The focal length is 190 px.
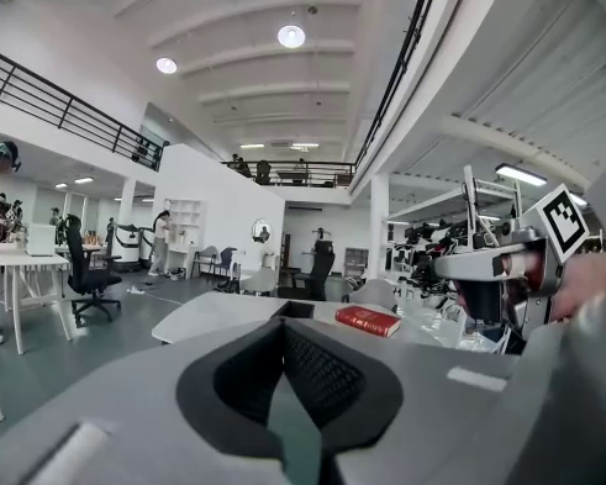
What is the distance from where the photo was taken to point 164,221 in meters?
3.599

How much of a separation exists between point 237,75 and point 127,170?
175.78 inches

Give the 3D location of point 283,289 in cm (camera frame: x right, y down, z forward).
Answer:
(-26.2, 64.2, 250.1)

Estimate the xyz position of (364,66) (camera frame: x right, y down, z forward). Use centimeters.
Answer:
(158.3, -407.8, 324.3)

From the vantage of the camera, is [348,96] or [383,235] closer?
[383,235]

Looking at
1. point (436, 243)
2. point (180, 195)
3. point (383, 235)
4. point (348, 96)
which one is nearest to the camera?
point (436, 243)

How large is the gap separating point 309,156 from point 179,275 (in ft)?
25.177

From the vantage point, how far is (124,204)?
343.4 cm

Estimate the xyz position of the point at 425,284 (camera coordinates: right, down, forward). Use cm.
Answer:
(117.8, 41.4, 165.5)

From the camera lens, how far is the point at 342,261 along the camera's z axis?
20.246 ft

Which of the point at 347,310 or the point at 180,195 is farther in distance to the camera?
the point at 180,195

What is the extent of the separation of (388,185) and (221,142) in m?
7.739

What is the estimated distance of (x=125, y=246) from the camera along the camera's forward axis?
9.958 ft

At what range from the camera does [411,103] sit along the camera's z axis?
1541mm

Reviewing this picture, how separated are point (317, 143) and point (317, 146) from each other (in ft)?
0.374

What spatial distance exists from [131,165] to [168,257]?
264.1 centimetres

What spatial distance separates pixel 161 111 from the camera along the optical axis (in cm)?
435.8

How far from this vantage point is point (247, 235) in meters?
4.229

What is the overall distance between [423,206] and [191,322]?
84.04 inches

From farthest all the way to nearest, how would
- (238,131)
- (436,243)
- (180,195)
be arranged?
(238,131) → (180,195) → (436,243)

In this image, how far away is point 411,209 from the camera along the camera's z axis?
203.0cm

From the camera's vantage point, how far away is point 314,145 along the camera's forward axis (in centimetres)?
785.8
